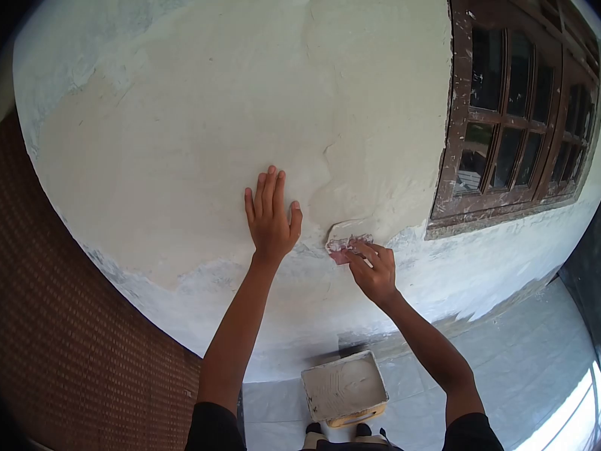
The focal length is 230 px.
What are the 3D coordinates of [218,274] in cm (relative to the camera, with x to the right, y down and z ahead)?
(-19.9, 11.8, 52.9)

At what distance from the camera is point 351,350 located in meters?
1.006

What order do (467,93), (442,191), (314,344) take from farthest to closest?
(314,344) → (442,191) → (467,93)

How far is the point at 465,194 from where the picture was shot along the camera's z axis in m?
0.482

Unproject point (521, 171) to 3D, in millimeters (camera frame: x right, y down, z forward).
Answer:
(687, -177, 455)

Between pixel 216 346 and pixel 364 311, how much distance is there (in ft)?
1.820

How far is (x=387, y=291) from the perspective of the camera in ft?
1.364

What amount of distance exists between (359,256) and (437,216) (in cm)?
25.6

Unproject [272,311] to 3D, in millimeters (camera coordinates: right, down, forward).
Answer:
(-87, 255, 651)

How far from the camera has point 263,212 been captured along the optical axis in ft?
1.279

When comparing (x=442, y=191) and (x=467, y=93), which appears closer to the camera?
(x=467, y=93)

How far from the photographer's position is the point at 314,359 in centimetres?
104.8

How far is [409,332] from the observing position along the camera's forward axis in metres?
0.396

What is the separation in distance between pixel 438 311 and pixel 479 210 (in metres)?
0.564

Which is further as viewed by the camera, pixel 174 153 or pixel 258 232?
pixel 258 232

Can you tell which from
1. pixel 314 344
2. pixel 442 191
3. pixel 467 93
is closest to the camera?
pixel 467 93

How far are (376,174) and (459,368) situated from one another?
0.424m

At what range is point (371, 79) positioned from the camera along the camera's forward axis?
28.3 cm

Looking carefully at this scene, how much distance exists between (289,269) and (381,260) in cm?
21.8

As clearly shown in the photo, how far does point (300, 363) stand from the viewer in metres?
1.063

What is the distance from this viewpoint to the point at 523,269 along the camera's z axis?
0.793 m

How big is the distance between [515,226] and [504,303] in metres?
1.073
